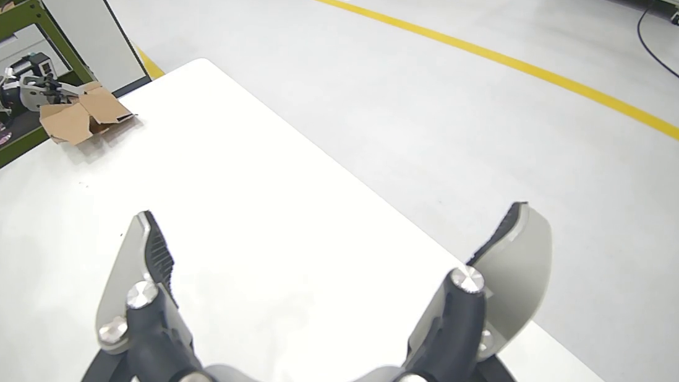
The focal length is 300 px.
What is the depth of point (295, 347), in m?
0.31
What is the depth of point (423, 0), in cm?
222.9
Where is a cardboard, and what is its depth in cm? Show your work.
Position in the image: (73, 122)
Opposite edges: (46, 131), (115, 98)
Span in the image = sqrt((115 - 46)^2 + (131 - 98)^2) = 76 px
Actual span ≈ 13.7 cm
Depth = focal length * actual span / span in the image = 300 * 13.7 / 76 = 54.1 cm
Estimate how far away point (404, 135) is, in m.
1.35
